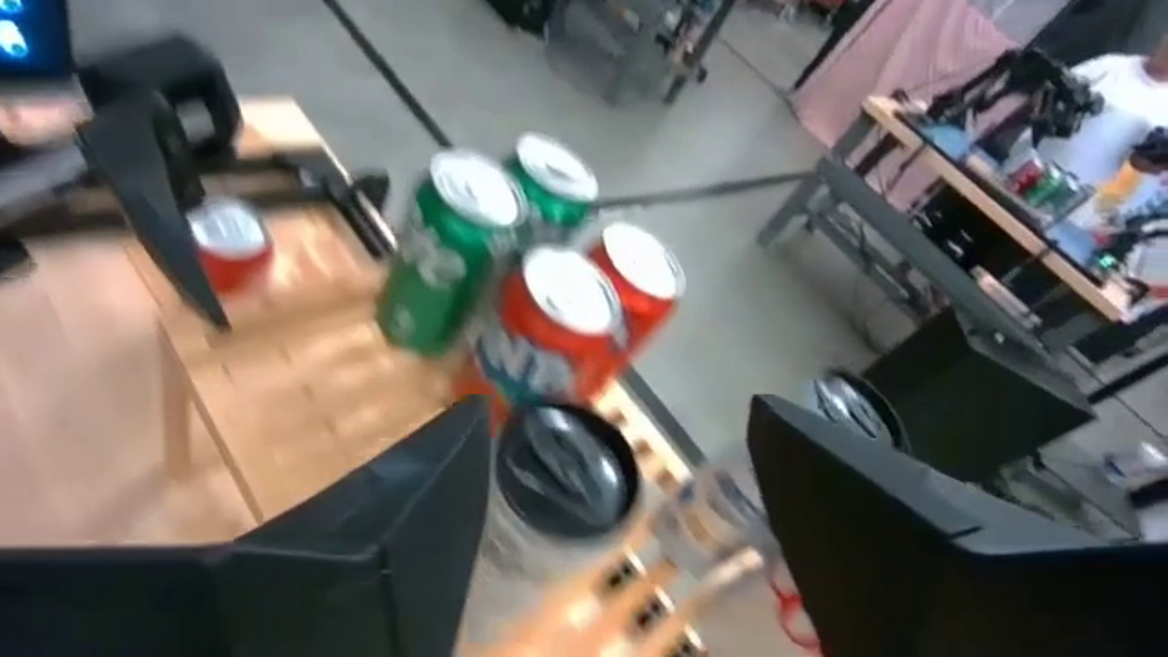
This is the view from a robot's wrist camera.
Along the image's vertical axis, the red can located at (544, 344) is displaced from the green Sprite can located at (464, 221) in this direction: down.
The answer for where the lid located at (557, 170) is vertically in the image relative to the red can located at (544, 344) is up.
